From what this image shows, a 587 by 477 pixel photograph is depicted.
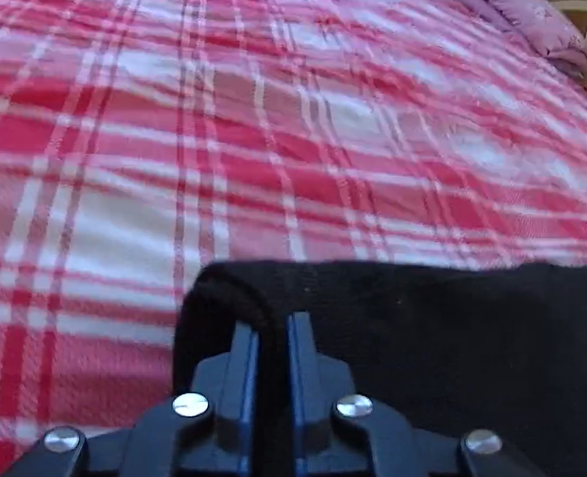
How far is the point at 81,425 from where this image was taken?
110mm

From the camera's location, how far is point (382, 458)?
0.211 feet

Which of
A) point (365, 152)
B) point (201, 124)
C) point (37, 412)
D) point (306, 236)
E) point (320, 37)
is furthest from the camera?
point (320, 37)

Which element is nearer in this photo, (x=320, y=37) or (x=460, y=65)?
(x=320, y=37)

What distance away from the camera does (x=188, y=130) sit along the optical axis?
22.8 cm

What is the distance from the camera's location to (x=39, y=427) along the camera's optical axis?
0.102m

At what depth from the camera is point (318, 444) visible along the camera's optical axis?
7.2 centimetres

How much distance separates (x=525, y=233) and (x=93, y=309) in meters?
0.322

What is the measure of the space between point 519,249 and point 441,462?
10.57 inches

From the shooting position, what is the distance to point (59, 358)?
0.119m

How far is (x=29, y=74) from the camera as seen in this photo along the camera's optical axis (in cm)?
20.1

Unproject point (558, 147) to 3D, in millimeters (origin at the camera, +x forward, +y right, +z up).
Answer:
(527, 401, 131)

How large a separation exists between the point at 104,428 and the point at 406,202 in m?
0.220

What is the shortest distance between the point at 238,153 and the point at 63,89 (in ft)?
0.367

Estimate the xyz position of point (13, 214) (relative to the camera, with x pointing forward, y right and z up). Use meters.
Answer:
(0.139, -0.111, 0.008)

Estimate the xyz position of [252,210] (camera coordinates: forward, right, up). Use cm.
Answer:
(20.5, -2.0, 1.4)

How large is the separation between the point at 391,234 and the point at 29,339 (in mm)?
193

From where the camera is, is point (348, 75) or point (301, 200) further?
point (348, 75)

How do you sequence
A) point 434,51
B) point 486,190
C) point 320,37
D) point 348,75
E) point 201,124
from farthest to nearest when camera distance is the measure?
point 434,51 → point 320,37 → point 348,75 → point 486,190 → point 201,124

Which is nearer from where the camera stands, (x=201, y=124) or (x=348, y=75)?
(x=201, y=124)

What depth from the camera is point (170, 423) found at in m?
0.072

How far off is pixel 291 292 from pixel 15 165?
5.18 inches

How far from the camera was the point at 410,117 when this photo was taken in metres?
0.367
